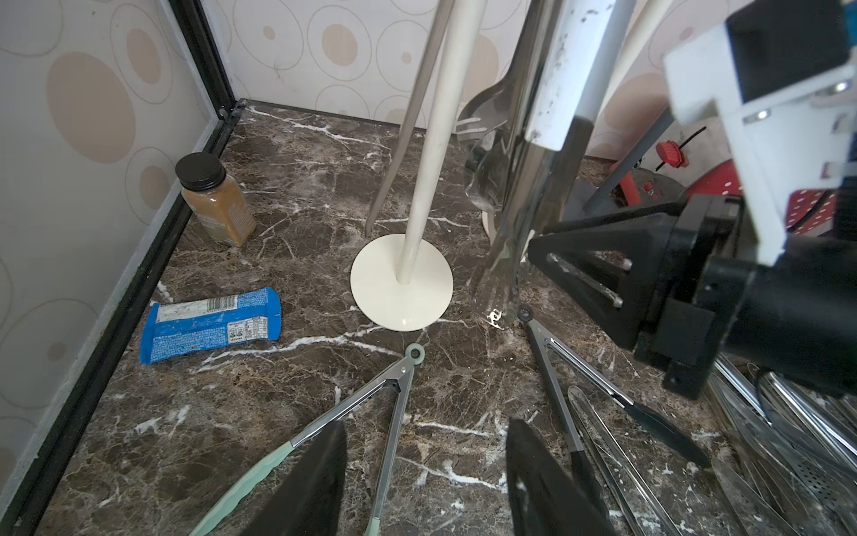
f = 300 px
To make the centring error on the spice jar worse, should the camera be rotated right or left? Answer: right
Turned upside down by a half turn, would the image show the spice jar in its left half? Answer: no
